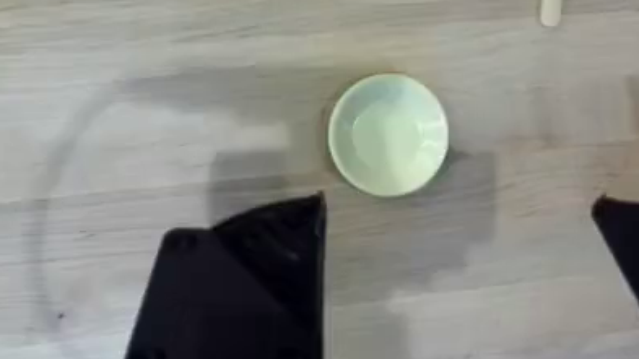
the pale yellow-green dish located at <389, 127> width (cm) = 7.9
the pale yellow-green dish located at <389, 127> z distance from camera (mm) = 393
